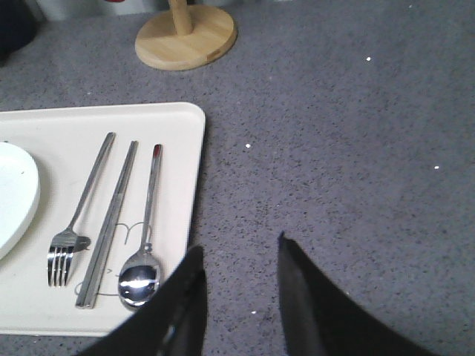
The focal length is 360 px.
Q1. Looking down the gripper's axis, how far ahead of the tips is the fork?
A: 19.1 centimetres
B: 93.9 centimetres
C: 55.2 centimetres
D: 32.4 centimetres
A1. A

Q2. remaining end effector advance to the white plate at 18,170?
A: 138.4 centimetres
B: 28.4 centimetres
C: 81.7 centimetres
D: 48.2 centimetres
A2. B

Q3. How big is the sideways gap from the hand to the fork, and which way?
A: right 15.9 centimetres
B: left 15.9 centimetres
A3. B

Q4. How much further along its pointing direction must the tool tip go to reach the level of the spoon handle at 145,248?
A: 9.3 centimetres
B: 19.3 centimetres
C: 40.1 centimetres
D: 83.3 centimetres
A4. B

Q5. How long is a straight line from the fingertips to the tray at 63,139?
A: 38.9 centimetres
B: 27.5 centimetres
C: 55.2 centimetres
D: 19.4 centimetres
A5. A

